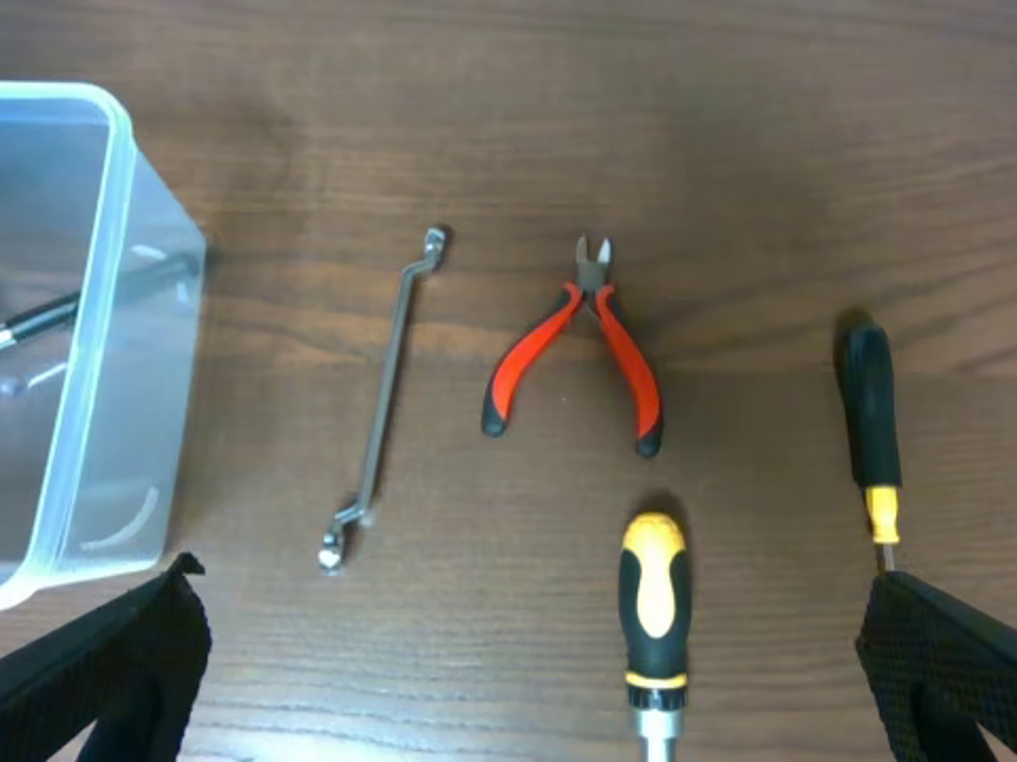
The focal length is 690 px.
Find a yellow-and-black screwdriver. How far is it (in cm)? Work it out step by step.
Location: (653, 561)
Opposite edges: (626, 637), (687, 637)
Apparent span = 687 - 626 = 61 px
Actual span ~ 2.4 cm
Depth = focal length * actual span / apparent span = 690 * 2.4 / 61 = 27.1 cm
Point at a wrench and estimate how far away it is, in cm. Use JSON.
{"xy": [352, 515], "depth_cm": 30.2}
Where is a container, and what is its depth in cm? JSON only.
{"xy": [18, 451], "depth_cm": 31.0}
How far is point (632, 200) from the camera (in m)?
0.35
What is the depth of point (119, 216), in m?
0.24
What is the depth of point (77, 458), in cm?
21.8
